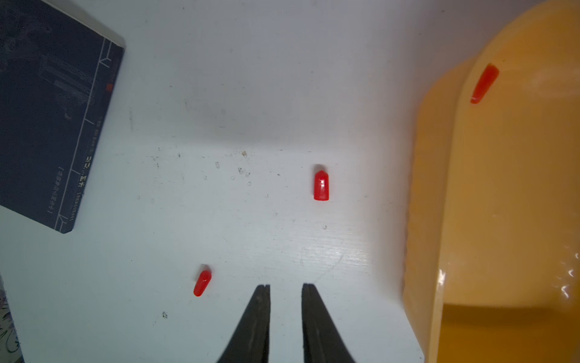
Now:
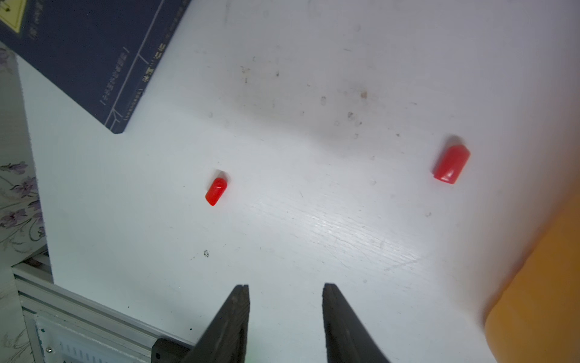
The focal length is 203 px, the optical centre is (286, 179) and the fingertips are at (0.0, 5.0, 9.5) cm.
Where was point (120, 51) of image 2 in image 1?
[57, 170]
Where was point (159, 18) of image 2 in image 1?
[81, 141]
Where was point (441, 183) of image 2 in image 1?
[321, 201]
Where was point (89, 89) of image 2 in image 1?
[37, 205]
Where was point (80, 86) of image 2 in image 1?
[28, 204]
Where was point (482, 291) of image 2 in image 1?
[393, 277]
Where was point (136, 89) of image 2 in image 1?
[75, 193]
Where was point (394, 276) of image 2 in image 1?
[322, 286]
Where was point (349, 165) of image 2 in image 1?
[253, 206]
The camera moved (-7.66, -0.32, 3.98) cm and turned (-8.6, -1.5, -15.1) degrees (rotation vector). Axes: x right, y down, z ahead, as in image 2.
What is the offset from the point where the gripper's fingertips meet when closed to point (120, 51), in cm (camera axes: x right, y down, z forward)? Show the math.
Same point in image 1: (57, 170)
Lens distortion: small
With the camera's turn undone = (57, 170) rotated by (8.6, 1.5, 15.1) degrees = (74, 80)
Parallax in x = 74 - 120 = -46 px
Pixels from centre = 74 - 286 = -212 px
Depth = (focal length · move right - pixels from centre · move ahead) / parallax = (203 · (-7.66) - (-212) · 3.98) / (-46) = (-1554.98 - (-843.76)) / (-46) = -711.22 / (-46) = 15.5 cm
Right of the camera ≈ -12.7 cm
Down from the camera ≈ -9.1 cm
Offset = (right, down, depth) - fingertips = (-12.7, -9.1, 15.5) - (0.0, 5.0, 9.5) = (-12.7, -14.1, 6.0) cm
Would the fingertips close on that exact spot? no
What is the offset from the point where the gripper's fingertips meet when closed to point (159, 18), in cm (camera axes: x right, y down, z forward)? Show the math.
Same point in image 1: (81, 141)
Lens distortion: small
With the camera's turn undone = (81, 141) rotated by (8.6, 1.5, 15.1) degrees = (101, 56)
Parallax in x = 101 - 159 = -58 px
Pixels from centre = 101 - 286 = -185 px
Depth = (focal length · move right - pixels from centre · move ahead) / parallax = (203 · (-7.66) - (-185) · 3.98) / (-58) = (-1554.98 - (-736.3)) / (-58) = -818.68 / (-58) = 14.1 cm
Right of the camera ≈ -8.9 cm
Down from the camera ≈ -10.5 cm
Offset = (right, down, depth) - fingertips = (-8.9, -10.5, 14.1) - (0.0, 5.0, 9.5) = (-8.9, -15.5, 4.6) cm
Would the fingertips close on that exact spot? no
